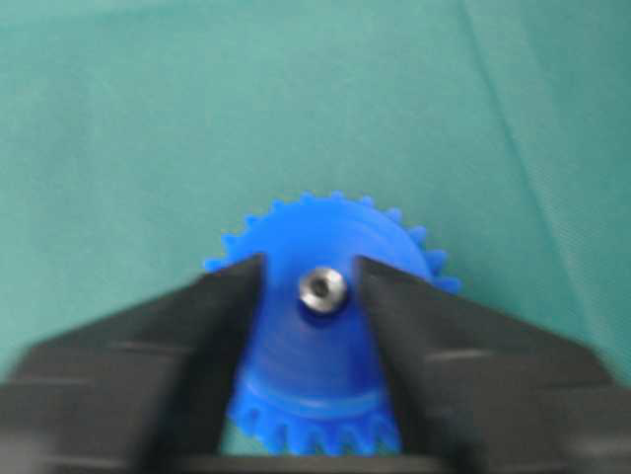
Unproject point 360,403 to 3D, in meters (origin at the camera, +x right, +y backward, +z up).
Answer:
(0.012, -0.159, -0.039)

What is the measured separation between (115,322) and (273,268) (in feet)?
0.241

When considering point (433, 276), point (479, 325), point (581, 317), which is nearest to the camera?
point (479, 325)

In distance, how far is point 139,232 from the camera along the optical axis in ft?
0.761

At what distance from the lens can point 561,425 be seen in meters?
0.079

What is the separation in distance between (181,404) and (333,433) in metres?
0.078

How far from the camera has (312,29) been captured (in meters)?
0.269

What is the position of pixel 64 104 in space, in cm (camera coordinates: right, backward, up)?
(-9.9, -25.8, 5.7)

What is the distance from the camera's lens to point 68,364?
0.088m

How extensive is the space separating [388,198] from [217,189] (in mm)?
64

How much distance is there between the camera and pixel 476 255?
22.2cm

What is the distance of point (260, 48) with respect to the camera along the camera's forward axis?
0.872 feet

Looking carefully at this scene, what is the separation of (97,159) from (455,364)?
0.614 ft

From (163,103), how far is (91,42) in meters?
0.047

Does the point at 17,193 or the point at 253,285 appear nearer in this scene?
the point at 253,285

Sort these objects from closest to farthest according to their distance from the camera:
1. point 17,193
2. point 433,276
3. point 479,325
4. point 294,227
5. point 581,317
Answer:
point 479,325
point 433,276
point 294,227
point 581,317
point 17,193

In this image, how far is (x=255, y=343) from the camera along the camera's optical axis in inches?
6.51

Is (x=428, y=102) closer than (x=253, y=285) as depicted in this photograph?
No

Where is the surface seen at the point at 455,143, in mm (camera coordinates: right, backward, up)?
(54, -242, 39)

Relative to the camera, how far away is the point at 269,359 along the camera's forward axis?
0.163m

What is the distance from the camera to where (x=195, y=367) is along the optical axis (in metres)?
0.105

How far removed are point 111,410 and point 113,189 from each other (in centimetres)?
16.9

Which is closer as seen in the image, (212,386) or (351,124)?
(212,386)
